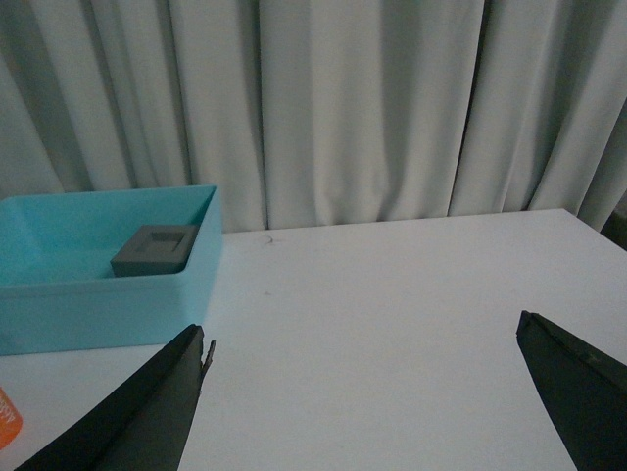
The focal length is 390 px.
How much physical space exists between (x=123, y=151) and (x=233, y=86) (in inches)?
7.81

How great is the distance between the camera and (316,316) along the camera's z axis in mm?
501

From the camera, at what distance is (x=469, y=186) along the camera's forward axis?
68.1 centimetres

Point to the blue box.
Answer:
(99, 299)

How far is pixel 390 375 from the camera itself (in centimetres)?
41.9

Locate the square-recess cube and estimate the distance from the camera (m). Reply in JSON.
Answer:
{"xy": [155, 248], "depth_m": 0.492}

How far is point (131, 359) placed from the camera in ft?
1.46

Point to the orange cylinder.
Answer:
(8, 417)

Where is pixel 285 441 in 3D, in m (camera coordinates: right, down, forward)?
(-0.026, 0.185, 0.357)

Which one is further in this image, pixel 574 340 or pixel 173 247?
pixel 173 247

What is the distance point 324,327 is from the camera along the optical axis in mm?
485

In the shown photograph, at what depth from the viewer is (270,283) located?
0.56 meters

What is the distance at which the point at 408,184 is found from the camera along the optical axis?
66.5 centimetres

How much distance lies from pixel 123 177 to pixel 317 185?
0.31 metres

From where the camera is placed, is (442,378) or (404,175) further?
(404,175)

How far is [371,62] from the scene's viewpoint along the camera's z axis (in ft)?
1.82

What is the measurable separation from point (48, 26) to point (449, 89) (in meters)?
0.53

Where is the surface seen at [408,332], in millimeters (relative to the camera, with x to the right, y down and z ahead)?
(114, 112, 474)

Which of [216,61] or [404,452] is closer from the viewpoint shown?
[404,452]

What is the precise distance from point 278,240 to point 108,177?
0.28 metres
